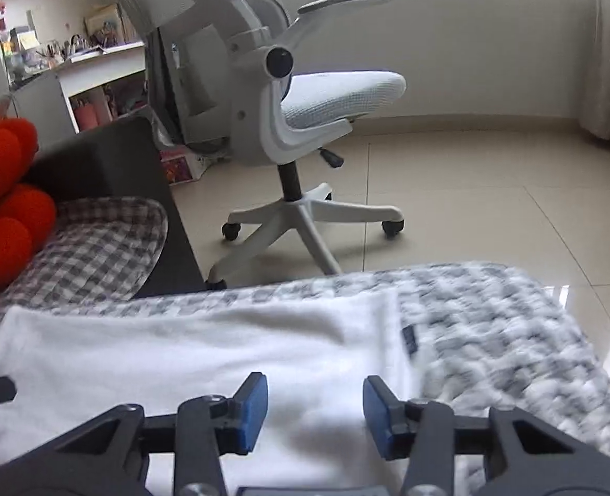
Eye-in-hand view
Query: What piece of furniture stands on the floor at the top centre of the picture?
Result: A white and grey office chair
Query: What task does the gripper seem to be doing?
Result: It seems to be handling or folding a white cloth.
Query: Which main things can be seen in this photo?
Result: Office chair, white cloth, checkered cushion, fluffy red object, desk, grey-and-white textured surface, gripper jaws
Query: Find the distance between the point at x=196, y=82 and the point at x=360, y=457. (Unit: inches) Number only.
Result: 29.5
